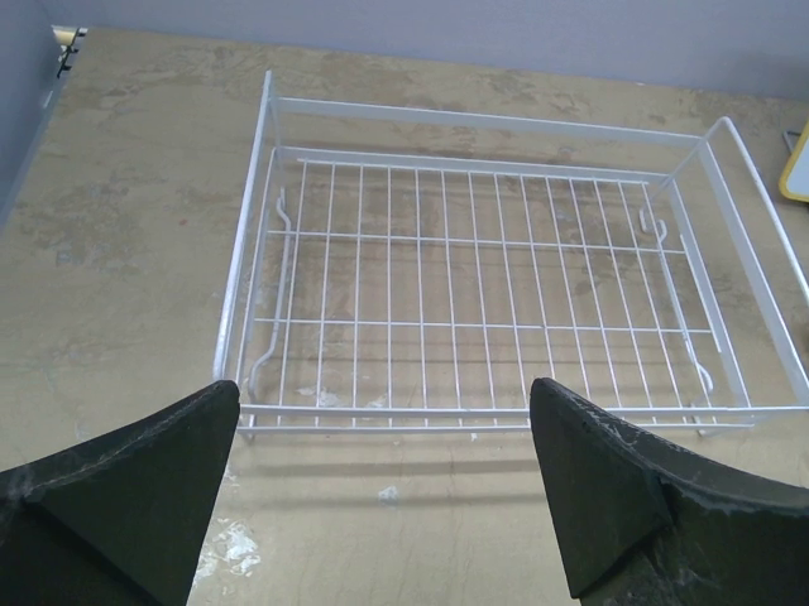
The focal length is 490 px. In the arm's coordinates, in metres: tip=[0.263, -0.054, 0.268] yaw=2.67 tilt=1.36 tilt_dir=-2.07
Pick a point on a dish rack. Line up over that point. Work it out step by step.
Dish rack: pixel (504, 316)
Spot straight below the gripper: (352, 508)
Error right in the picture ≈ 0.133 m
Error up in the picture ≈ 0.170 m
Picture right, in the arm's axes = (cos(yaw), sin(yaw)) = (cos(2.67), sin(2.67)) = (-0.891, 0.454)
Picture up, in the arm's axes = (-sin(yaw), cos(yaw)) = (-0.454, -0.891)
Move = error right · picture right + error up · picture up = 0.133 · (-0.891, 0.454) + 0.170 · (-0.454, -0.891) = (-0.196, -0.091) m
Goal = tip + move = (0.263, -0.054) + (-0.196, -0.091) = (0.067, -0.145) m
Length of the move = √((-0.196)² + (-0.091)²) = 0.216 m
Lined up to begin with (within 0.02 m)? 0.216 ≥ 0.02, so no
